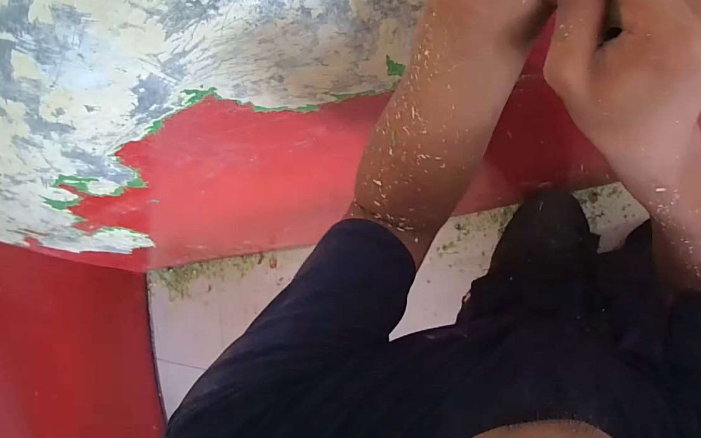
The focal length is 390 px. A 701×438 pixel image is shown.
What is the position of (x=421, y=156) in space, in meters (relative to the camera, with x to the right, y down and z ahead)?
(0.044, -0.039, 0.235)

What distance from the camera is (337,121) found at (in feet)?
1.451

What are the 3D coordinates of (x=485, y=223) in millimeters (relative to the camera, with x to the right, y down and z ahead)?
(350, 16, 966)

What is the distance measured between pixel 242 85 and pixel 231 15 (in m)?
0.105

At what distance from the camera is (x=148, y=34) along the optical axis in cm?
25.8

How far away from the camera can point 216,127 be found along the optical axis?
0.429 m

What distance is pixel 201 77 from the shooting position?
33.0 centimetres

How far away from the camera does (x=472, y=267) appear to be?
968mm

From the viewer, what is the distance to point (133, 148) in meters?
0.468

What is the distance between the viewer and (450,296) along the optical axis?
993mm

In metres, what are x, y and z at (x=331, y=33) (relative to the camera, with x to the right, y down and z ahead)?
(-0.021, -0.147, 0.287)

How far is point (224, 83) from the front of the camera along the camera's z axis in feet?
1.141

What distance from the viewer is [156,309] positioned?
1734 millimetres
